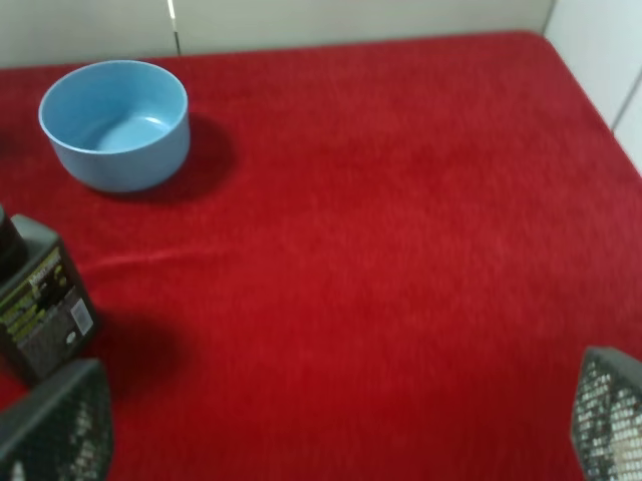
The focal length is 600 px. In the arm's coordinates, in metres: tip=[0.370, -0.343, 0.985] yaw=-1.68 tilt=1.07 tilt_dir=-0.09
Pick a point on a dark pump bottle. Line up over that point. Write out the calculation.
Dark pump bottle: pixel (47, 313)
Going straight down, the gripper lands: below the picture
Offset right in the picture ≈ -0.172 m
Offset up in the picture ≈ 0.142 m
Picture right, in the arm's axes = (cos(yaw), sin(yaw)) = (cos(-1.68), sin(-1.68)) = (-0.109, -0.994)
Picture up, in the arm's axes = (-sin(yaw), cos(yaw)) = (0.994, -0.109)
Move = offset right * picture right + offset up * picture up = -0.172 * (-0.109, -0.994) + 0.142 * (0.994, -0.109) = (0.160, 0.155) m
Goal = tip + move = (0.370, -0.343) + (0.160, 0.155) = (0.530, -0.188) m
Distance to move = sqrt(0.160^2 + 0.155^2) = 0.223 m
Lined up before the move (within 0.02 m)? 0.223 >= 0.02, so no
